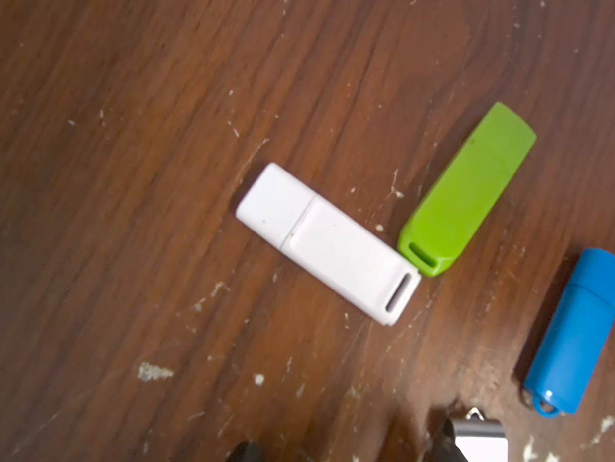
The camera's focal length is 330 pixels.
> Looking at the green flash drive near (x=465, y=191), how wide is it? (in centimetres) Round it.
2 centimetres.
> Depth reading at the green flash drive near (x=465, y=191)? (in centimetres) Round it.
11 centimetres.
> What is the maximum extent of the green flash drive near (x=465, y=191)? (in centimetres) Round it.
6 centimetres.
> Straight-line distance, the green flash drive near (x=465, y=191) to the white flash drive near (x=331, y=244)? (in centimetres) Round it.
5 centimetres.
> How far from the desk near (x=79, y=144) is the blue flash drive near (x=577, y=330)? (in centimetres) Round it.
16 centimetres.
